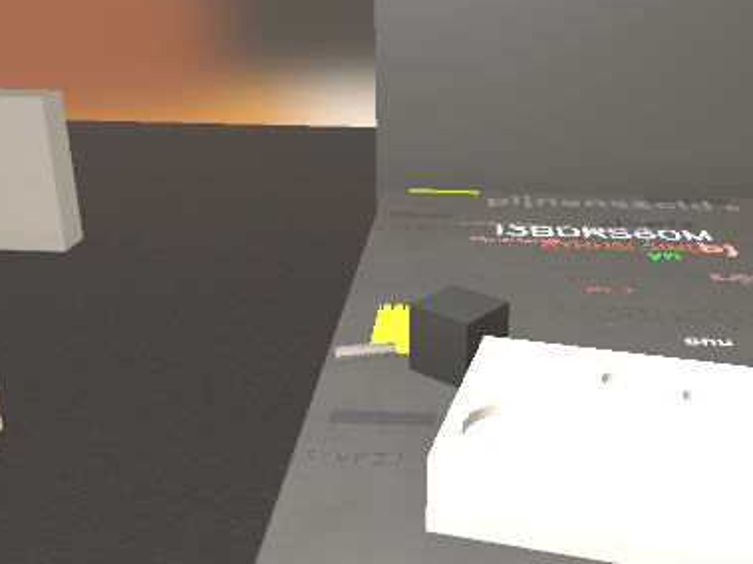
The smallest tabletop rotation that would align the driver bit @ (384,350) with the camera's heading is 81 degrees.
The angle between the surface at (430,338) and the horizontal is 90 degrees.
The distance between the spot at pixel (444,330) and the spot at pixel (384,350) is 5.3 centimetres.
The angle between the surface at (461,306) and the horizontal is 0 degrees.
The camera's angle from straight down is 69 degrees.
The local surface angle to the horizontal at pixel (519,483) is 90 degrees.
